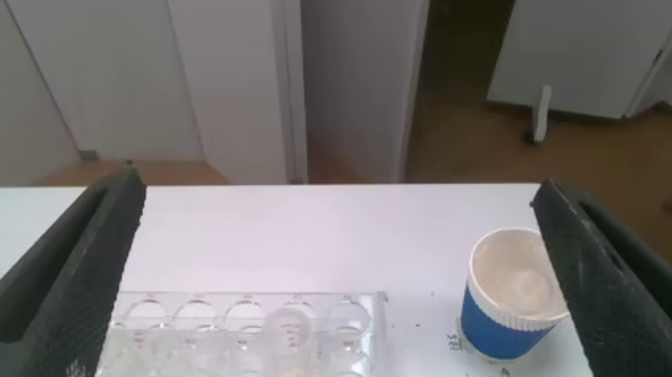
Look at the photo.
Looking at pixel column 555, row 316 and pixel column 614, row 241, the camera sits closer to pixel column 614, row 241.
Judging by eye, pixel column 404, row 274 is 46.8 cm from the camera.
Along the optical axis, pixel column 26, row 149 is offset behind pixel column 3, row 290 by 136.8 cm.
